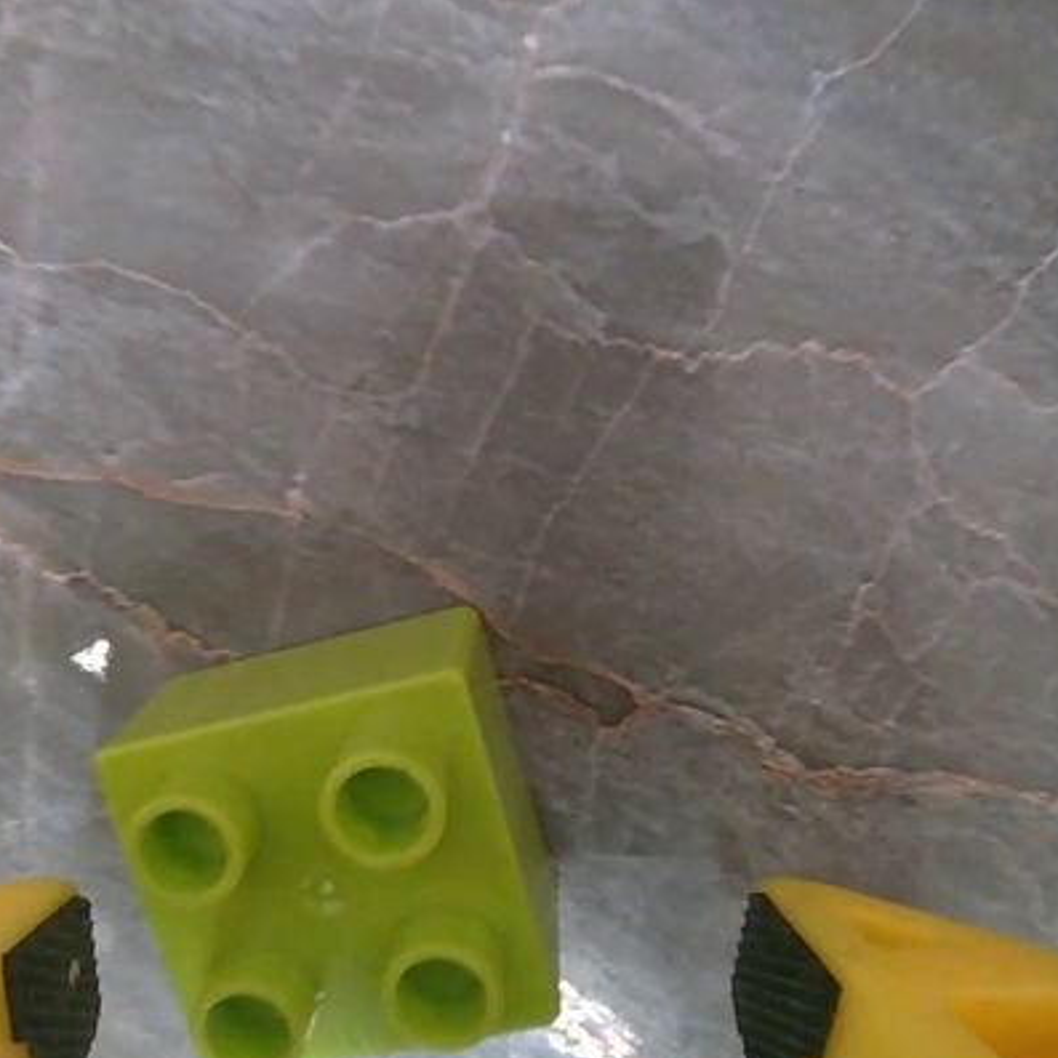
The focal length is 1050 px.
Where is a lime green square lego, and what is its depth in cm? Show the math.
Pixel: (334, 878)
Opposite edges: (276, 653), (393, 1052)
Apparent span = sqrt((393 - 276)**2 + (1052 - 653)**2) = 416 px
Actual span ~ 3.5 cm
Distance from the camera = focal length * actual span / apparent span = 1050 * 3.5 / 416 = 8.8 cm
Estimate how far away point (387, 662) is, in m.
0.087
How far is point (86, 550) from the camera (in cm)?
10.1
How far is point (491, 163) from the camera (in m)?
0.089
